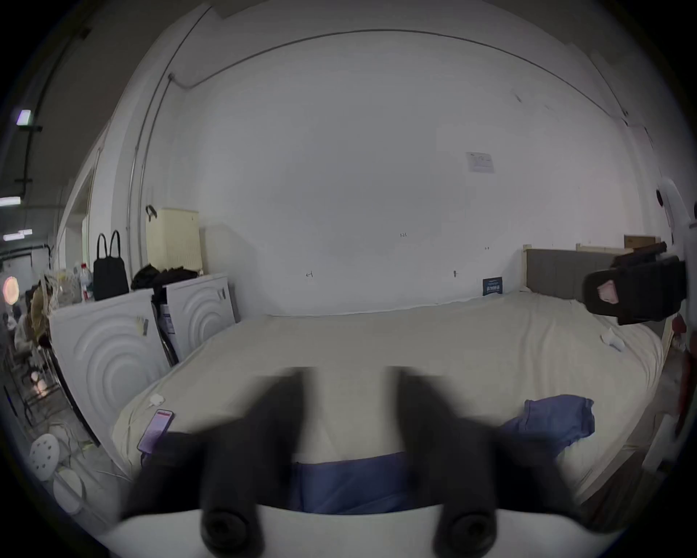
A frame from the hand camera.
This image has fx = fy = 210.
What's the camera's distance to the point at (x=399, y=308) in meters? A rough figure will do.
1.3 metres
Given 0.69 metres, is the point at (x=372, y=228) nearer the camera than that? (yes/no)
No
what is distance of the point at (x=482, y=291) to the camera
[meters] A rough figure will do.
1.3 metres
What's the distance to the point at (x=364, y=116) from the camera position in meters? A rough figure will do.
1.2 metres
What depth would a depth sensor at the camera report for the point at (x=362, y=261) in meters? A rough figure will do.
1.3 metres
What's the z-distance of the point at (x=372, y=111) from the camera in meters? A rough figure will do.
1.2 metres
